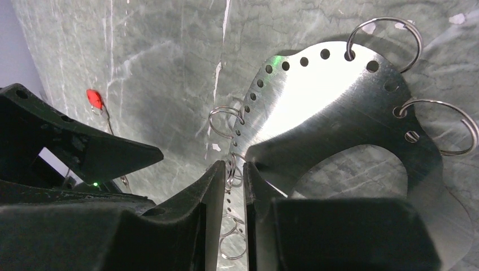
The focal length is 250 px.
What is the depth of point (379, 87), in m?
0.091
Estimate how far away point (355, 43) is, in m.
0.091
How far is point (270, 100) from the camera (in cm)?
12.6
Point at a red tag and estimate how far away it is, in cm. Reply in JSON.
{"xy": [94, 96], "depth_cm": 31.0}
